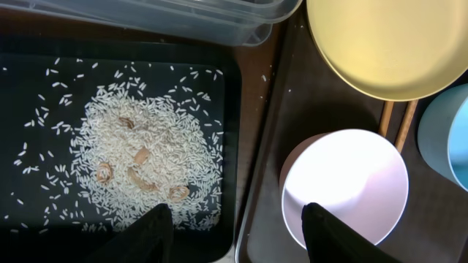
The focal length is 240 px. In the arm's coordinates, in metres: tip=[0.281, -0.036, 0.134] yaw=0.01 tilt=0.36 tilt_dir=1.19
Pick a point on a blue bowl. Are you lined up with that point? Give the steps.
Blue bowl: at (442, 131)
Spot straight below the gripper: (214, 148)
Gap right in the image ≈ 0.212 m
Gap up in the image ≈ 0.020 m
Image right, in the arm's axes = (cos(yaw), sin(yaw)) = (cos(0.01), sin(0.01)) = (1.000, 0.010)
Image up, in the arm's axes = (-sin(yaw), cos(yaw)) = (-0.010, 1.000)
Move = gap right · image right + gap up · image up = 0.212 · (1.000, 0.010) + 0.020 · (-0.010, 1.000) = (0.212, 0.022) m
Target = tip + move = (0.281, -0.036) + (0.212, 0.022) = (0.493, -0.014) m
Distance to move = √(0.212² + 0.022²) = 0.213 m
Lined up (within 0.02 m)? 0.213 ≥ 0.02, so no
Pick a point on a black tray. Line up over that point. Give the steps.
Black tray: at (30, 54)
Spot straight below the gripper: (214, 148)
Gap right in the image ≈ -0.156 m
Gap up in the image ≈ 0.085 m
Image right, in the arm's axes = (cos(yaw), sin(yaw)) = (cos(0.01), sin(0.01)) = (1.000, 0.010)
Image up, in the arm's axes = (-sin(yaw), cos(yaw)) = (-0.010, 1.000)
Move = gap right · image right + gap up · image up = -0.156 · (1.000, 0.010) + 0.085 · (-0.010, 1.000) = (-0.157, 0.083) m
Target = tip + move = (0.281, -0.036) + (-0.157, 0.083) = (0.124, 0.047) m
Distance to move = √((-0.157)² + 0.083²) = 0.178 m
Lined up to begin with (within 0.02 m)? 0.178 ≥ 0.02, so no
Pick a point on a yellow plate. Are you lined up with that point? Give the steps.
Yellow plate: at (392, 42)
Spot straight below the gripper: (214, 148)
Gap right in the image ≈ 0.179 m
Gap up in the image ≈ 0.107 m
Image right, in the arm's axes = (cos(yaw), sin(yaw)) = (cos(0.01), sin(0.01)) = (1.000, 0.010)
Image up, in the arm's axes = (-sin(yaw), cos(yaw)) = (-0.010, 1.000)
Move = gap right · image right + gap up · image up = 0.179 · (1.000, 0.010) + 0.107 · (-0.010, 1.000) = (0.178, 0.109) m
Target = tip + move = (0.281, -0.036) + (0.178, 0.109) = (0.459, 0.073) m
Distance to move = √(0.178² + 0.109²) = 0.209 m
Lined up (within 0.02 m)? 0.209 ≥ 0.02, so no
